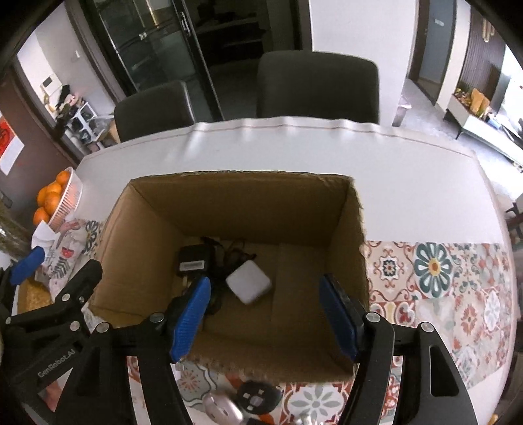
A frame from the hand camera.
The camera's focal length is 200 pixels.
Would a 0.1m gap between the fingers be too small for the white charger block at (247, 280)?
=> no
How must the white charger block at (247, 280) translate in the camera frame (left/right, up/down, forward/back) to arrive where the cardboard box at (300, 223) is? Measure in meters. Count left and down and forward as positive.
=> -0.059, -0.070, -0.023
